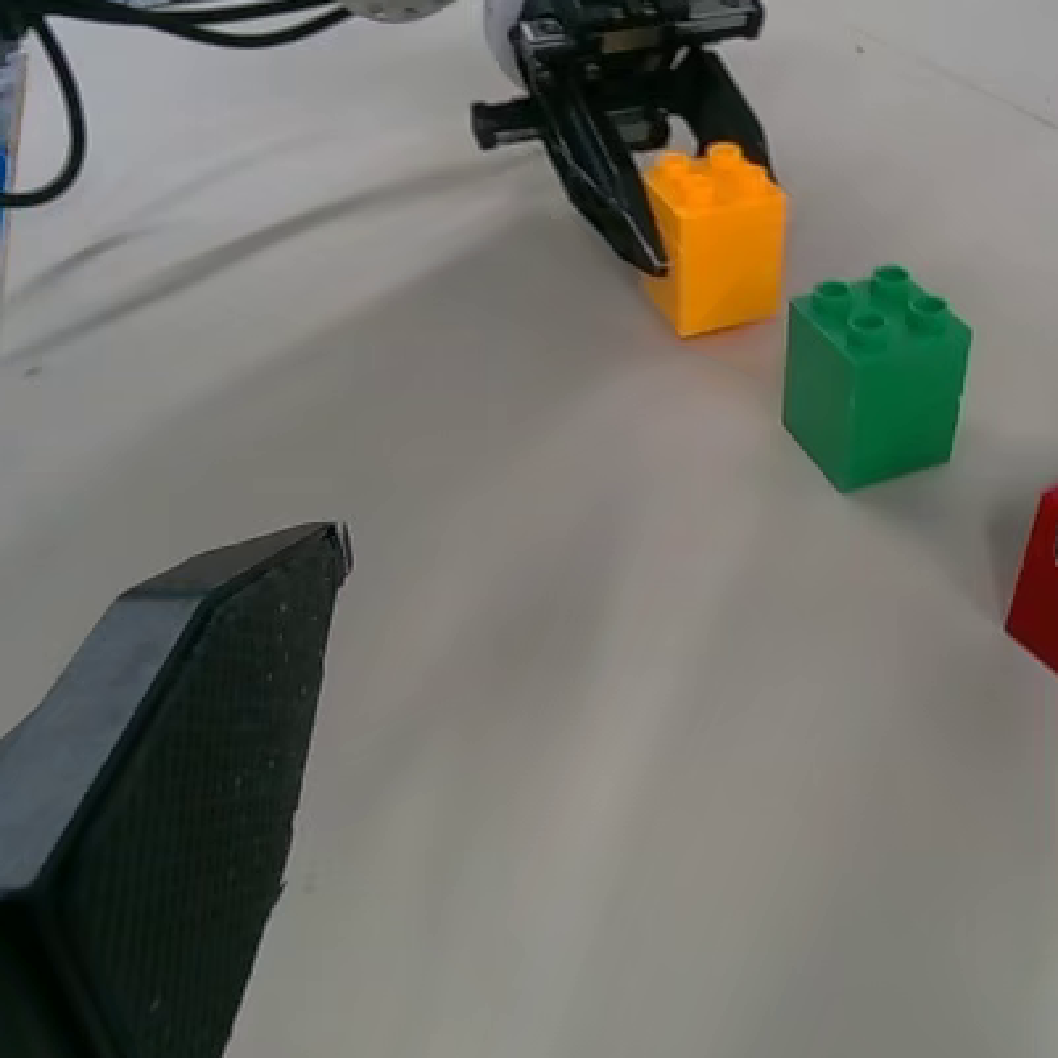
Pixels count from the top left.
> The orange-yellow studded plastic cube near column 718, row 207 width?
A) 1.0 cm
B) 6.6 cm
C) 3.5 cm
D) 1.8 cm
C) 3.5 cm
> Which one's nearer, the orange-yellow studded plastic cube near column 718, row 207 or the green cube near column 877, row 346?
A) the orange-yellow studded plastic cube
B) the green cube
B) the green cube
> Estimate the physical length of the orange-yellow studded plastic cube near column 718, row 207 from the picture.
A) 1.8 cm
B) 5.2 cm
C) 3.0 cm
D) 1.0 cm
B) 5.2 cm
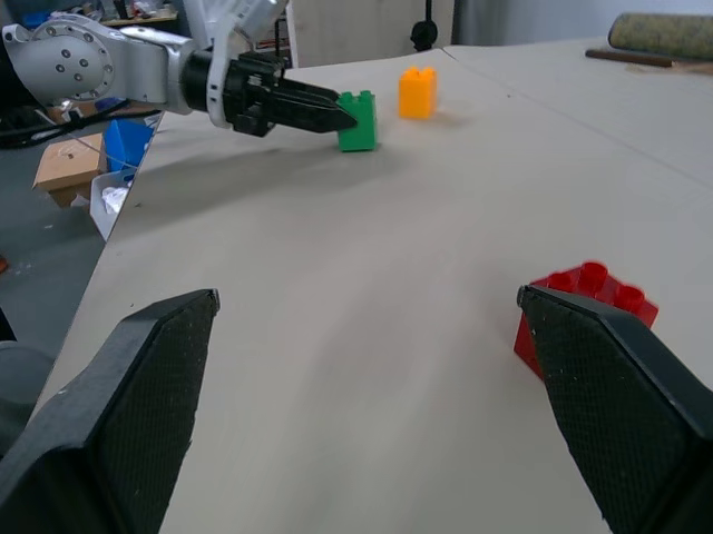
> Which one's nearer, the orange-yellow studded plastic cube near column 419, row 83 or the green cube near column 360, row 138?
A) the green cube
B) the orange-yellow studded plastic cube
A) the green cube
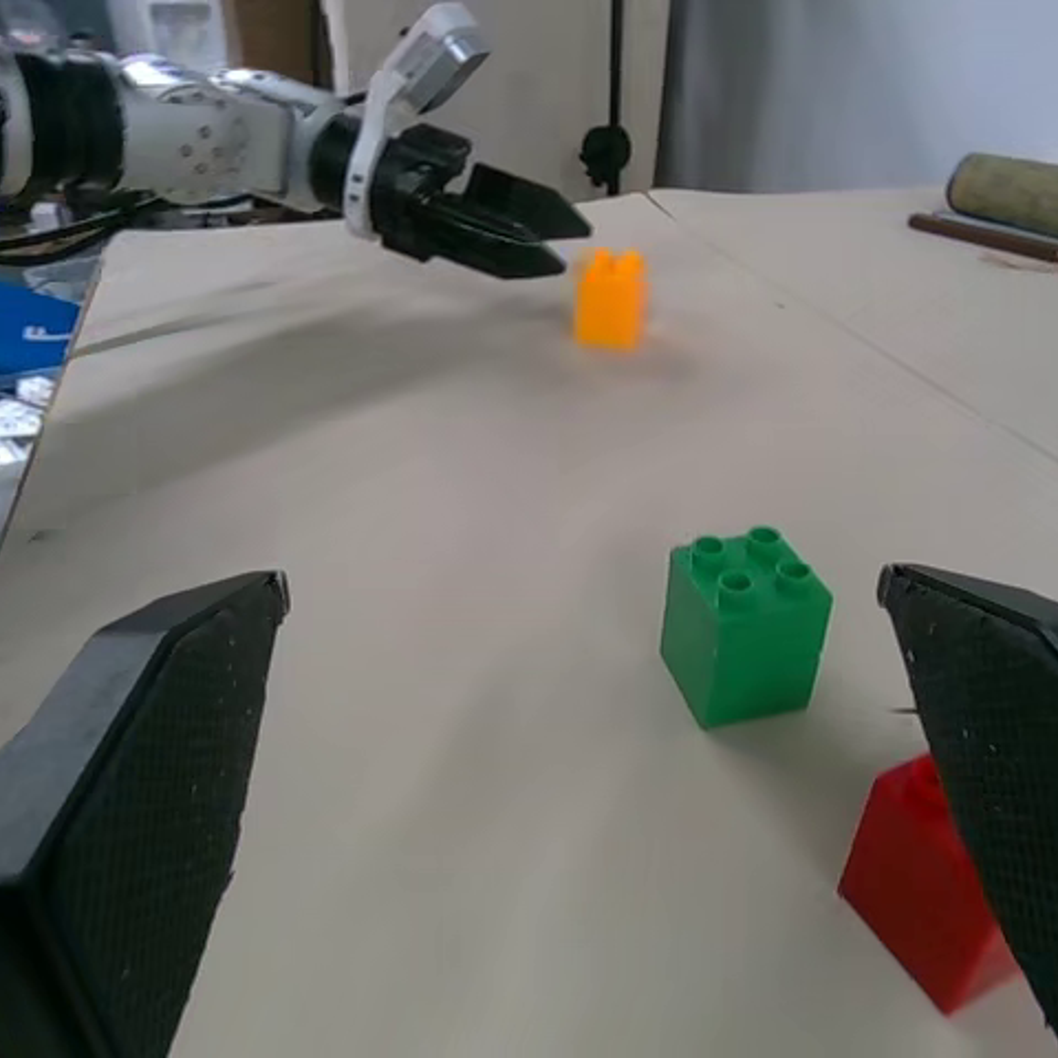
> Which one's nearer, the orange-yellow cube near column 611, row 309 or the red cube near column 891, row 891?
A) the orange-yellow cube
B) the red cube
B) the red cube
